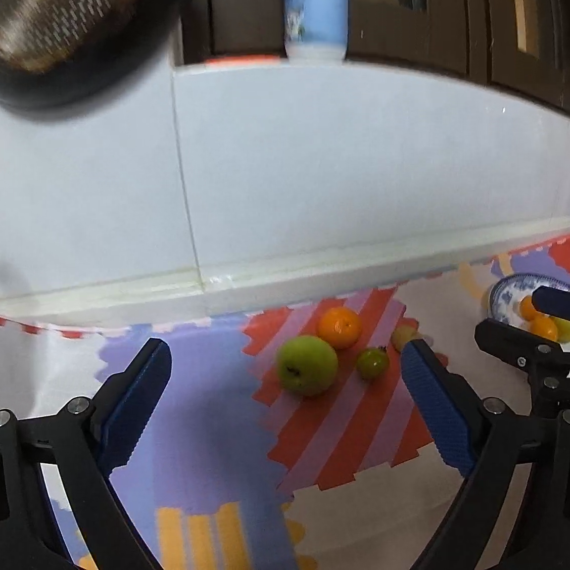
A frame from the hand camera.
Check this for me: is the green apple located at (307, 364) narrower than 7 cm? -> yes
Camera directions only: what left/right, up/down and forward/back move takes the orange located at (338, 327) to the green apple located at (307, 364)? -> 3.0 cm left, 1.7 cm down and 4.6 cm back
